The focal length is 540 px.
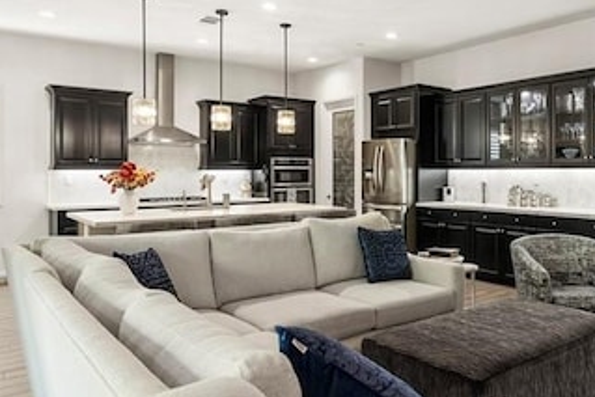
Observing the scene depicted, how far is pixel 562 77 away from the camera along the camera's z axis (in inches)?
214

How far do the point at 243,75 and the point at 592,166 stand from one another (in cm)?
567

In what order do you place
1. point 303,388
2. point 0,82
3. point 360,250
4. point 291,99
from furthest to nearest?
point 291,99, point 0,82, point 360,250, point 303,388

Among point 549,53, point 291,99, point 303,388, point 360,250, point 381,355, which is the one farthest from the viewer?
point 291,99

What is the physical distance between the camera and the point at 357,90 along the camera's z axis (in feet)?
26.4

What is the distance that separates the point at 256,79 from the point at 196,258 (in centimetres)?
583

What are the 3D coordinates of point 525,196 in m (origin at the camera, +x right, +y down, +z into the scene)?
(2.81, -0.02, 6.26)

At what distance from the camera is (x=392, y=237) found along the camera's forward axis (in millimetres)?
4217

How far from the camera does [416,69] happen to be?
795 cm

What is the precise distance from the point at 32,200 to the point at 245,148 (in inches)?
115

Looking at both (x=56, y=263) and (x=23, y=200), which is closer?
(x=56, y=263)

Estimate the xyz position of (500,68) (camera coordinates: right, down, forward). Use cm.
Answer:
(261, -167, 647)

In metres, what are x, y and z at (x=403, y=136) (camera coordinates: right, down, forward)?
(1.50, -0.86, 7.32)

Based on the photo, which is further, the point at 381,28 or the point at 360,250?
the point at 381,28

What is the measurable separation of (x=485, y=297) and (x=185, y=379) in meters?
4.53

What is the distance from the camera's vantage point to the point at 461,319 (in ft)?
9.80

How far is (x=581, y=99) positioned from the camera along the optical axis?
210 inches

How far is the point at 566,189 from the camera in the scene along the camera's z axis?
19.3ft

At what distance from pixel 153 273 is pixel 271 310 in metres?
0.73

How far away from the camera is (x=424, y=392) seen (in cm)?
254

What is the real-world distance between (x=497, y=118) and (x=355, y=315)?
400cm

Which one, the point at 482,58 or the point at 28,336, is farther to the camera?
the point at 482,58

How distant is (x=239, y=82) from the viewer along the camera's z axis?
8950 millimetres
